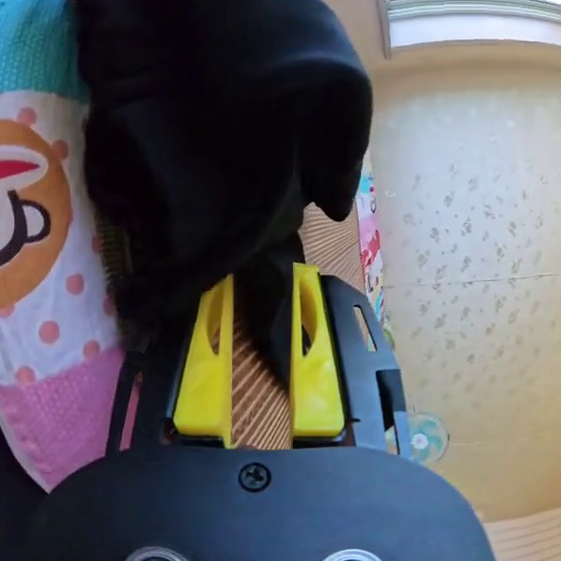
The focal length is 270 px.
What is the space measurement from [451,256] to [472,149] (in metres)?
0.81

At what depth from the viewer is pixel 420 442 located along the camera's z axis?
5.573 feet

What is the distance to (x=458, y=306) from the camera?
5.776ft

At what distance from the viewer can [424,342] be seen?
1.92 metres

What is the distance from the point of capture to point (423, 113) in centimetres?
160.5

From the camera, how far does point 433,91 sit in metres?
1.52

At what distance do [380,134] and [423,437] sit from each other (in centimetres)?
234.7

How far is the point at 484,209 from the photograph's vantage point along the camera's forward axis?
61.34 inches

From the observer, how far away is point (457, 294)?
5.746 feet

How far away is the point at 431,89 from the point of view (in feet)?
5.00

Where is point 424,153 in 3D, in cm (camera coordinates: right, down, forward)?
(107.4, -91.9, 167.6)

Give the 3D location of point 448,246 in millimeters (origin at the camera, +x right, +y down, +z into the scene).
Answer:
(1229, -239, 1733)

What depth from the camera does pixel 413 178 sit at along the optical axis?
5.751 ft

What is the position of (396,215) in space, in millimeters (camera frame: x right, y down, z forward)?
(865, -472, 1854)

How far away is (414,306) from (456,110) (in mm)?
1532

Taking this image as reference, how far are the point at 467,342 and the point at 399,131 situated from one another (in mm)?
1683

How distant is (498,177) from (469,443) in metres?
2.26

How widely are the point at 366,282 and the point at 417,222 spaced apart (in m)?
0.93
